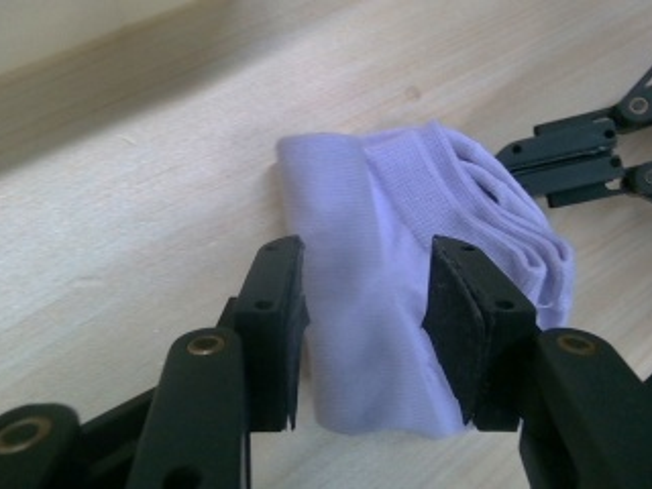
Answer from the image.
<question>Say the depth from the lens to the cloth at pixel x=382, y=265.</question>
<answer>11.7 cm</answer>
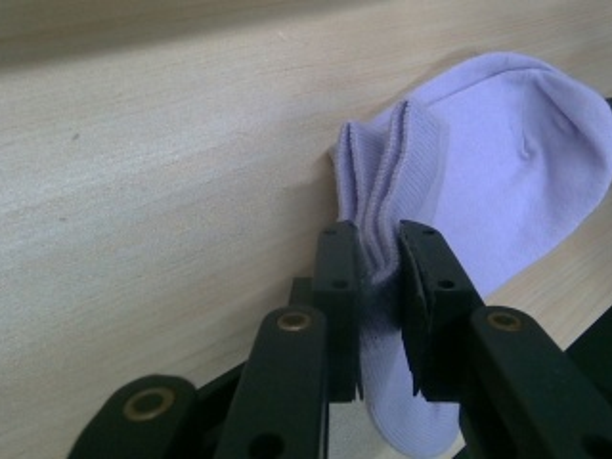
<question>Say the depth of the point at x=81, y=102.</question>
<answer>12.7 cm</answer>
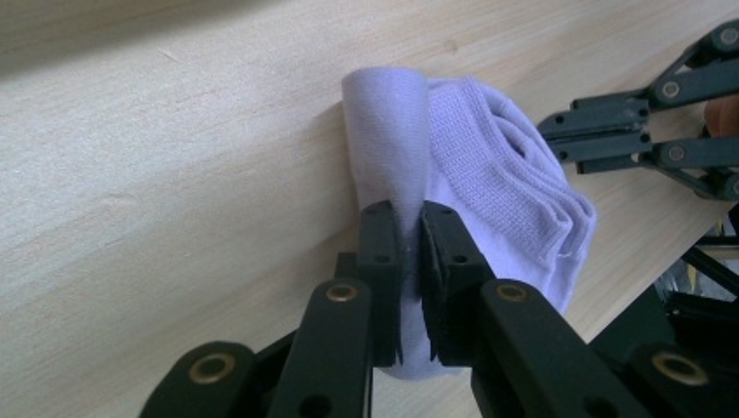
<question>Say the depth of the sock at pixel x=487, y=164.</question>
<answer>11.5 cm</answer>
